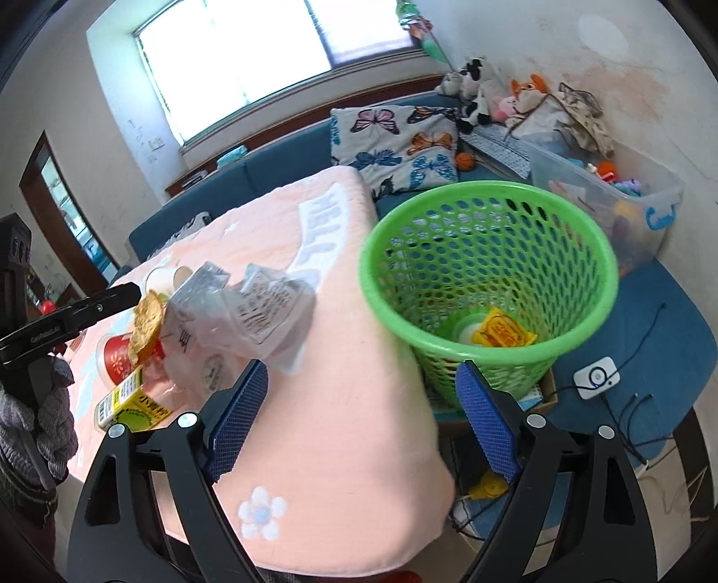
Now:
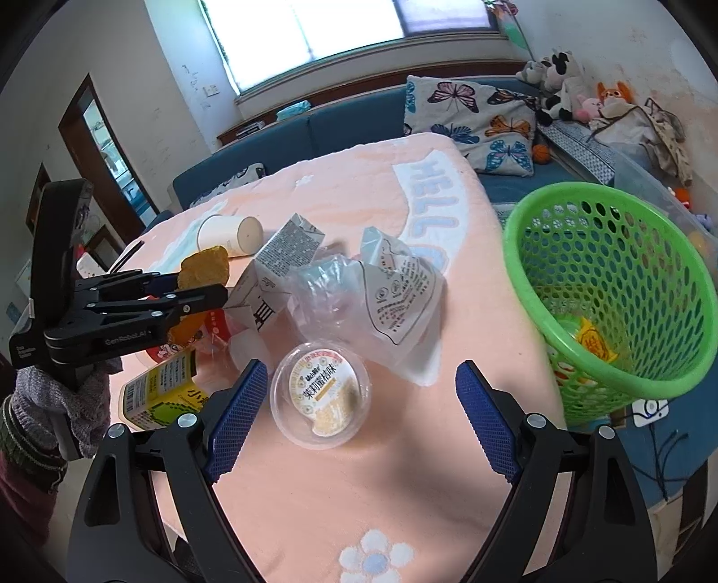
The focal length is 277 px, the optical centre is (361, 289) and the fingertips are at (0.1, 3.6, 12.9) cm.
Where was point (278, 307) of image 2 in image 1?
[192, 332]
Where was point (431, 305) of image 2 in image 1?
[294, 314]
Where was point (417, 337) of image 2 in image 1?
[279, 338]
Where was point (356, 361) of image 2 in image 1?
[233, 359]
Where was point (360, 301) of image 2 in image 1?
[227, 316]
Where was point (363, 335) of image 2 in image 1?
[235, 340]
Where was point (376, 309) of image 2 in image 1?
[241, 321]
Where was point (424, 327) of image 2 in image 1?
[287, 331]
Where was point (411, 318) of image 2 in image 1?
[273, 325]
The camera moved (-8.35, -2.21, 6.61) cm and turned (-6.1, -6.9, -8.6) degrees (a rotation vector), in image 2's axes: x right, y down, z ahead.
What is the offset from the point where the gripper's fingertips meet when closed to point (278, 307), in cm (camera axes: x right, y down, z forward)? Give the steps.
In image 1: (192, 332)
Lens distortion: too large to triangulate
Estimated depth ≈ 20.1 cm
Right of the camera ≈ -6.3 cm
Down from the camera ≈ 1.4 cm
From the fingertips = (right, down, depth) - fingertips = (-6.3, 1.4, 20.1) - (0.1, 3.6, 12.9) = (-6.4, -2.2, 7.2) cm
If I closed now, would that point be between the fingertips? no
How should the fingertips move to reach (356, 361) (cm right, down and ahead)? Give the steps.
In image 1: (233, 359)
Lens distortion: too large to triangulate
Estimated depth ≈ 15.3 cm
Right of the camera = (x - centre x) · depth / focal length = (356 - 361) · 15.3 / 277 = -0.3 cm
Down from the camera = (y - centre y) · depth / focal length = (361 - 289) · 15.3 / 277 = 4.0 cm
From the fingertips = (right, down, depth) - fingertips = (-0.3, 4.0, 15.3) - (0.1, 3.6, 12.9) = (-0.4, 0.4, 2.4) cm
If I closed now, would that point be between the fingertips? no
